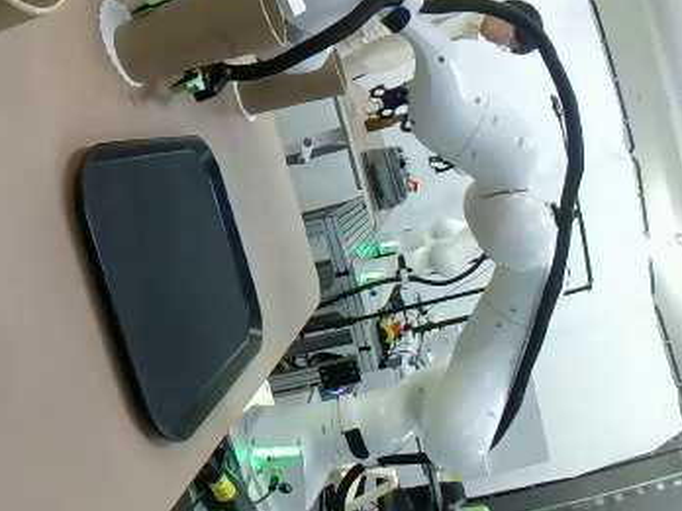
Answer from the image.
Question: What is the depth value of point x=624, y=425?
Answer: 142.6 in.

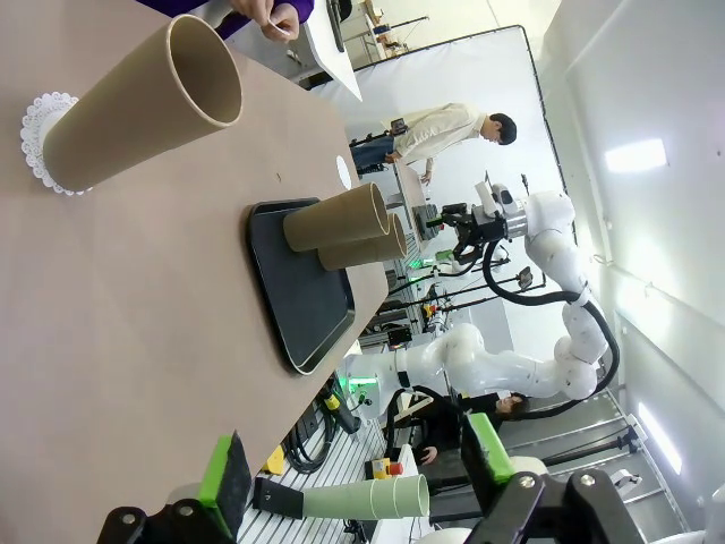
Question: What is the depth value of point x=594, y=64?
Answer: 111.7 in.

